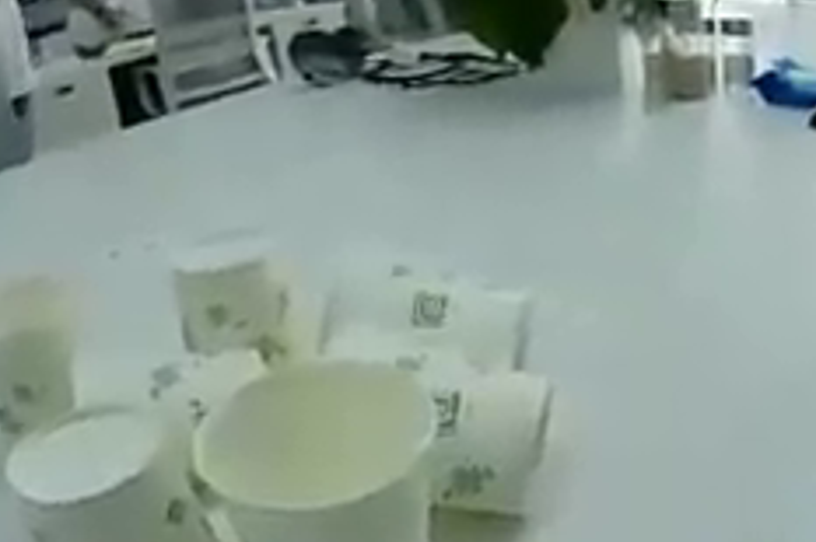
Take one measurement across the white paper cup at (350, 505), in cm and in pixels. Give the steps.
True size ≈ 5.9 cm
Edge pixels: (222, 505), (429, 505)
Size in pixels = 429 - 222 = 207 px
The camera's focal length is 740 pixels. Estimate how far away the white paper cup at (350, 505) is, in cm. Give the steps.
Depth = focal length · true size / size in pixels = 740 · 5.9 / 207 = 21.1 cm
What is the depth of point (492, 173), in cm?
66.5
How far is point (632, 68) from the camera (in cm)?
98.0
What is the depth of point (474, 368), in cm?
27.7
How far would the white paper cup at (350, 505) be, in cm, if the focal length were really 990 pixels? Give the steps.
Depth = focal length · true size / size in pixels = 990 · 5.9 / 207 = 28.2 cm
